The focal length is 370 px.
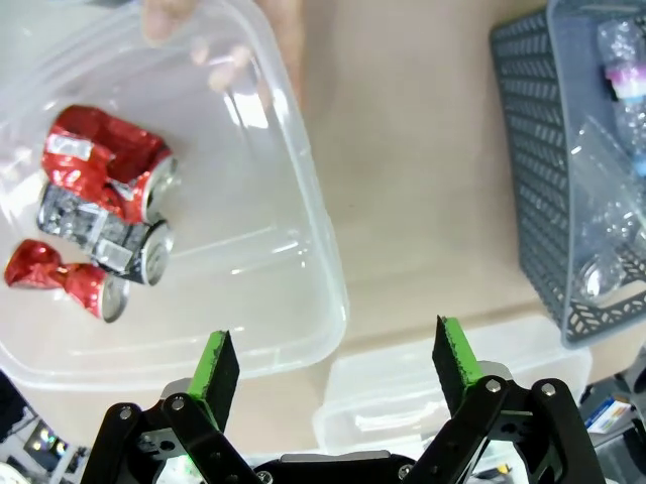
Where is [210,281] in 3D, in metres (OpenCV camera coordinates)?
(-0.122, 0.034, 0.382)

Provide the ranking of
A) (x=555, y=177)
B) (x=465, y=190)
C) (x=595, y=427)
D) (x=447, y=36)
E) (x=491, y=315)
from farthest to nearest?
(x=595, y=427)
(x=491, y=315)
(x=465, y=190)
(x=447, y=36)
(x=555, y=177)

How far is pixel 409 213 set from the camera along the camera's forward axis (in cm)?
35.6

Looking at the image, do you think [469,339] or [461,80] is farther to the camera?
[469,339]

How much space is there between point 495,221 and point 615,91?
209 millimetres

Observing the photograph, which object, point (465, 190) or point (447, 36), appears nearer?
point (447, 36)

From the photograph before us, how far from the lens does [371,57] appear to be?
292 millimetres

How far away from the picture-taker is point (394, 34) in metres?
0.282

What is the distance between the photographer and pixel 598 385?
4.179ft

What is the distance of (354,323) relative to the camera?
1.364 feet

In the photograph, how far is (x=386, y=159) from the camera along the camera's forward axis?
1.095 ft

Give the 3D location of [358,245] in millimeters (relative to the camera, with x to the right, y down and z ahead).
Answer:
(36, -5, 373)

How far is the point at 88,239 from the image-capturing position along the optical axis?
222mm

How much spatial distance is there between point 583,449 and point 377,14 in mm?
332

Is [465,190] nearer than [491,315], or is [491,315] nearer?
[465,190]

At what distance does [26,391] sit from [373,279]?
71.3 cm

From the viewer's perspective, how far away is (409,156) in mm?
332

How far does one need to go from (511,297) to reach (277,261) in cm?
27.9

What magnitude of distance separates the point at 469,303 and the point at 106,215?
379 millimetres

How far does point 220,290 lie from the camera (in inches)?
15.17

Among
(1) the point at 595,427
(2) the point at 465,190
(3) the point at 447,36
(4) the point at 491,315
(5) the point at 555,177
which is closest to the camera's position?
(5) the point at 555,177

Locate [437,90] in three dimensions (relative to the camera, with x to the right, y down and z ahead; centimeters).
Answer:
(10.4, -14.6, 30.3)

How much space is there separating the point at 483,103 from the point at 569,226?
14.4 centimetres
